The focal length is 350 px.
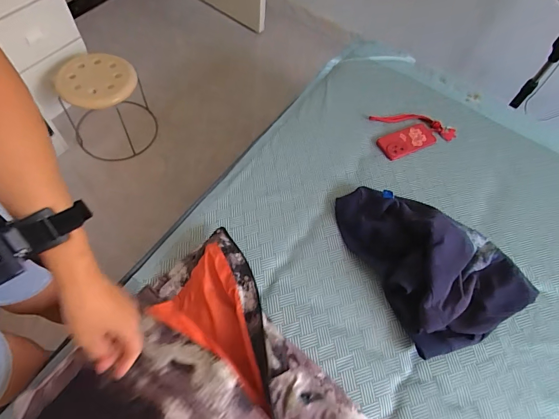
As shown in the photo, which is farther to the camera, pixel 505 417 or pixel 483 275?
pixel 483 275

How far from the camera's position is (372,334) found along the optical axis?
750 mm

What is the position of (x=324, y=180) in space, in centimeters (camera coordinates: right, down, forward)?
(11.8, -7.6, 93.3)

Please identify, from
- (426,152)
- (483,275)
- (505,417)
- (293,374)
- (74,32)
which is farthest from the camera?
(74,32)

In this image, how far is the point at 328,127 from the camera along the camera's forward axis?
1.033 meters

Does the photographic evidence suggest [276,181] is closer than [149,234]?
Yes

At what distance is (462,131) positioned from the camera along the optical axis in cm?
103.1

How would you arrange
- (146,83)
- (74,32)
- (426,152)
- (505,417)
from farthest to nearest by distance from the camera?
(146,83) > (74,32) > (426,152) > (505,417)

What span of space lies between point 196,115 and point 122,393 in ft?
4.492

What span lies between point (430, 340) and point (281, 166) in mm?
530

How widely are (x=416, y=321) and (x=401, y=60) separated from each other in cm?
84.9

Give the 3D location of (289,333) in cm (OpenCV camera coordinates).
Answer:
(2.1, 25.5, 73.0)

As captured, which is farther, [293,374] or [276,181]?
[276,181]

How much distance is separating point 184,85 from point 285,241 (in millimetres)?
1213

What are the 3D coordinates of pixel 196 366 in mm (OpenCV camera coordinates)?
(-120, 226, 510)

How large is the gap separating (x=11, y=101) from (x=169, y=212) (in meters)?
1.158

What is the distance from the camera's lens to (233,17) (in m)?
1.926

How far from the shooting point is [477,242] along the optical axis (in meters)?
0.801

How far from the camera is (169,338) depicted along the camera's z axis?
561 mm

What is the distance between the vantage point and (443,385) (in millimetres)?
711

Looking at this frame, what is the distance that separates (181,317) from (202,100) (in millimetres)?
1283

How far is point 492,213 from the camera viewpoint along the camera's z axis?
0.901 metres

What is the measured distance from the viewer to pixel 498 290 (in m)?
0.749
